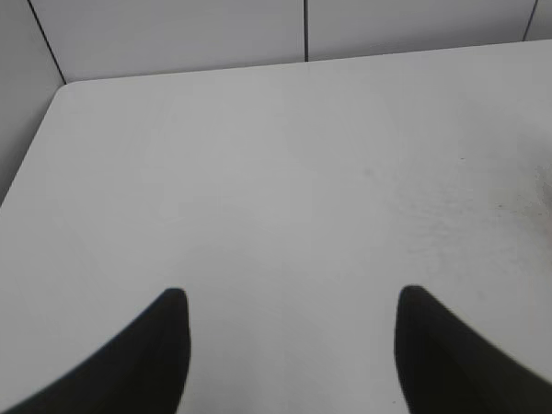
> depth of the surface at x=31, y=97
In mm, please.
639 millimeters.
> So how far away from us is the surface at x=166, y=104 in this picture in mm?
About 668 millimeters from the camera.
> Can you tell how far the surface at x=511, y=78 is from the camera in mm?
The camera is 675 millimeters from the surface at x=511, y=78.
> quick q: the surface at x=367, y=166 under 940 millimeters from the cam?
Yes.
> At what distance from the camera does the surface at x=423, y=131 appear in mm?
Roughly 598 millimeters.
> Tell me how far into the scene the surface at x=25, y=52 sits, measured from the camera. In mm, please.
About 619 millimeters.
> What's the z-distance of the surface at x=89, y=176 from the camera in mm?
Somewhere near 565 millimeters.
